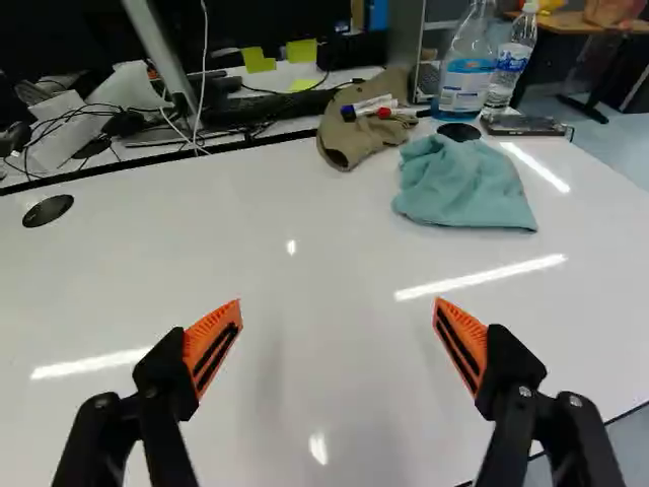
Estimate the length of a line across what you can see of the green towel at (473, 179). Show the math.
Real size: about 18.8 cm
Opposite edges: (400, 176), (521, 181)
Size in the image = sqrt((521 - 400)^2 + (181 - 176)^2) = 121 px
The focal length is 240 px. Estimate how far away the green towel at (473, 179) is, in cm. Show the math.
Depth = focal length * real size / size in the image = 240 * 18.8 / 121 = 37.3 cm
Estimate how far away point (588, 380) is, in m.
0.219
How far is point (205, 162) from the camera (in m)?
0.509
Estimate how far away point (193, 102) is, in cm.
52.6
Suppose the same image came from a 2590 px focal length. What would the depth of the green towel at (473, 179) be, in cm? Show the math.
Depth = focal length * real size / size in the image = 2590 * 18.8 / 121 = 402.4 cm
